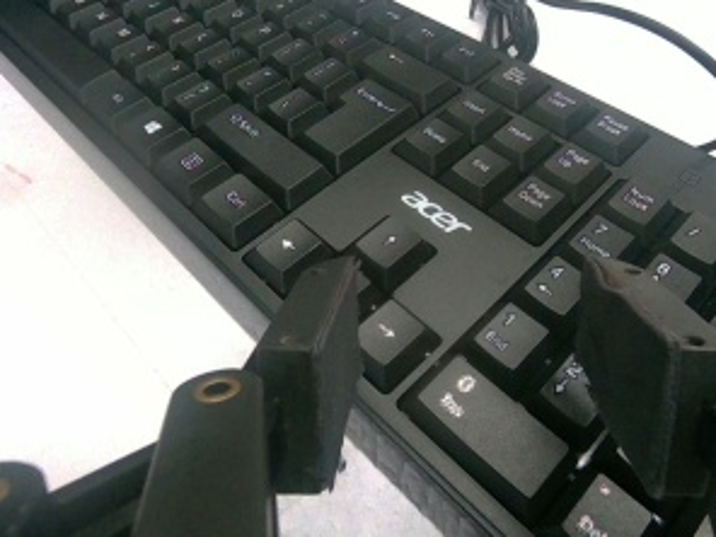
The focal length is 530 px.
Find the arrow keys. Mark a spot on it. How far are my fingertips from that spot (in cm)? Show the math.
Where the fingertips would meet: pixel (463, 298), depth ≈ 11.2 cm
Arrow keys: pixel (395, 255), depth ≈ 13.8 cm
Ahead = object depth − fingertip depth = 13.8 − 11.2 = 2.6 cm
Right of the fingertips ≈ -1.6 cm
Down from the fingertips ≈ -1.0 cm
Distance = √(ahead² + right² + down²) = √(2.6² + (-1.6)² + (-1.0)²) = 3.2 cm
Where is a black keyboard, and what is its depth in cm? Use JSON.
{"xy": [431, 206], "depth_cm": 15.1}
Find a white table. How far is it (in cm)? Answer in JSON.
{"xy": [56, 305], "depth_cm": 15.2}
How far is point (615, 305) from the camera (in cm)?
8.3
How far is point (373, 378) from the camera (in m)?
0.122
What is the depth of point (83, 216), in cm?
17.3
